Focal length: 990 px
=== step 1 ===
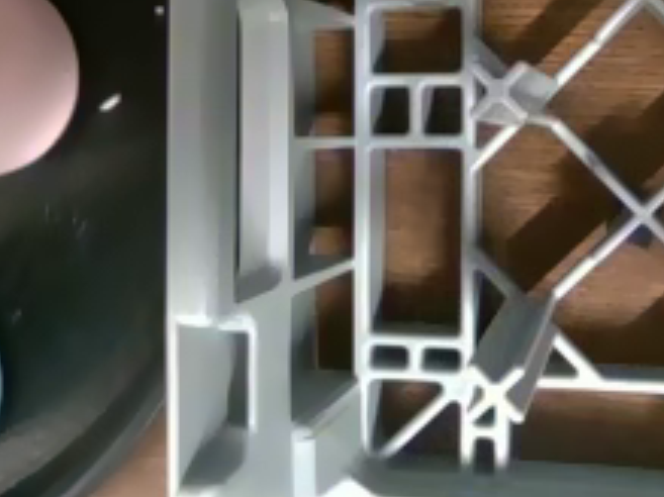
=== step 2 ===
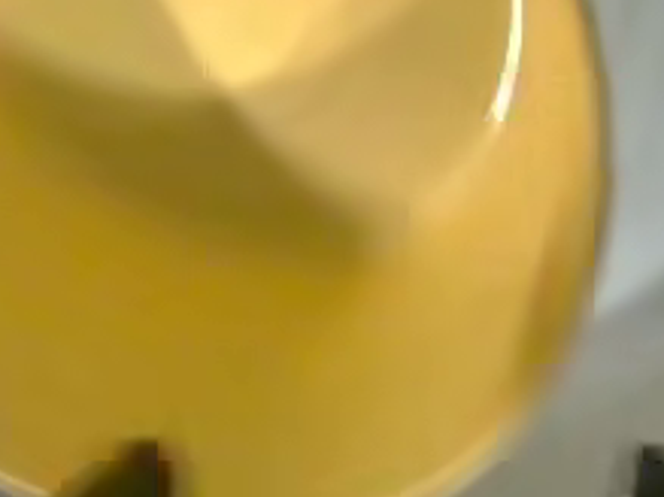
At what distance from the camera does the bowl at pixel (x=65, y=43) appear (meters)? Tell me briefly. Roughly 0.153m.
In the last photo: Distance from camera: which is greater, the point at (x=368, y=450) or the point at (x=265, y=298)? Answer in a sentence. It's the point at (x=265, y=298).
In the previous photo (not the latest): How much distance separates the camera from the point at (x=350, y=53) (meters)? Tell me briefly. About 0.263m.
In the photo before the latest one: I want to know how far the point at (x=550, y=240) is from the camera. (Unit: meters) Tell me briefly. 0.262m from the camera.
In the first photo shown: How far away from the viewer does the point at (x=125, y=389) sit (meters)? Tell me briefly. Somewhere near 0.299m.
